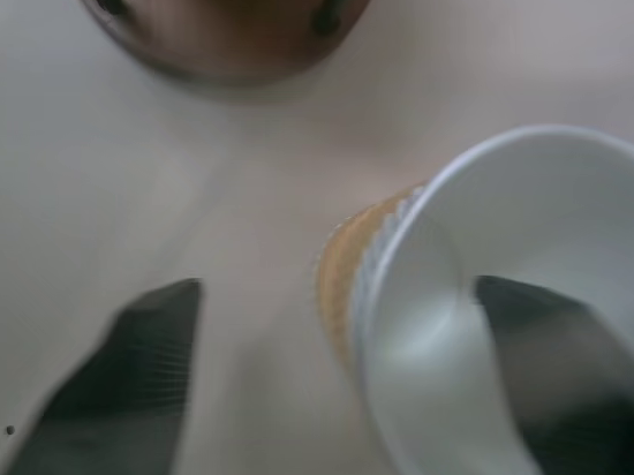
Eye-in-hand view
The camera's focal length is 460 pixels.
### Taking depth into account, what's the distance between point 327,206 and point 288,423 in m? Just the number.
0.072

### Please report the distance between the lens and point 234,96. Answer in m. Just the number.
0.149

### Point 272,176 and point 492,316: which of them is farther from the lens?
point 272,176

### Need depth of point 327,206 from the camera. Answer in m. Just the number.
0.157

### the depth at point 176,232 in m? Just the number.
0.145

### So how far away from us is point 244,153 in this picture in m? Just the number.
0.151

